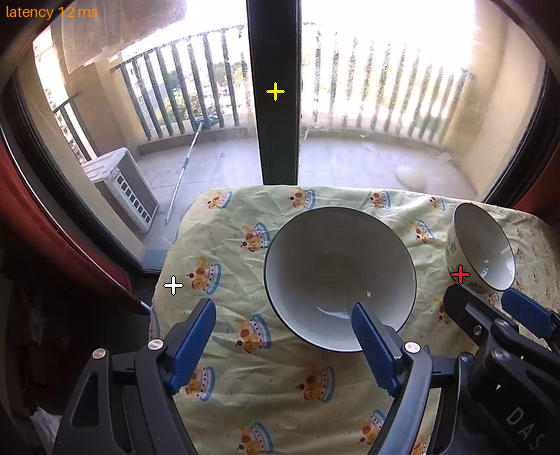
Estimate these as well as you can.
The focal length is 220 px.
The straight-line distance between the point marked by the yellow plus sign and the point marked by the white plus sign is 32.2 cm.
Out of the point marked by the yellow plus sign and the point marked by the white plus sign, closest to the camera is the point marked by the white plus sign.
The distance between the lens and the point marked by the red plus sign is 18.1 cm.
